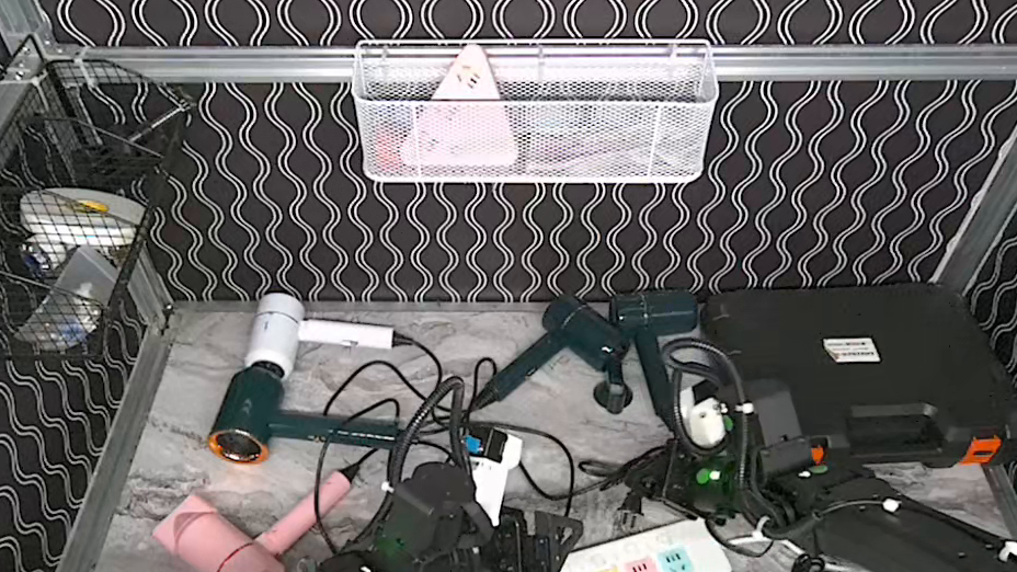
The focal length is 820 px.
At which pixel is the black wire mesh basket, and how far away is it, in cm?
(43, 241), 83.3 cm
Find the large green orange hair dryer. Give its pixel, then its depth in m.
(251, 412), 1.053 m
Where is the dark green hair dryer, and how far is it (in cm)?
(574, 325), 113.8 cm
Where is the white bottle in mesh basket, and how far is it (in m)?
(83, 287), 0.810 m
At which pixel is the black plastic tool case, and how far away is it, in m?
(907, 361), 1.075 m
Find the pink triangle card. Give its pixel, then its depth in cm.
(465, 119), 93.3 cm
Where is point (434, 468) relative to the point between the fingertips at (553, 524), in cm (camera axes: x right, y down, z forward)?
-11.2, -7.3, -15.3
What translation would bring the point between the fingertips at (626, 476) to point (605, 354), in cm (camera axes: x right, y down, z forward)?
-0.1, -14.5, 18.5
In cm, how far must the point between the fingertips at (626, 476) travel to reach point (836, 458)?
28.8
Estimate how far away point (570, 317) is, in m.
1.142
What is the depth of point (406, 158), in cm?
91.5
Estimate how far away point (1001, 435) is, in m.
1.002
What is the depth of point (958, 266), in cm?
116.9
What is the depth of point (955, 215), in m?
1.135
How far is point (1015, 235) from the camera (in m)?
1.090
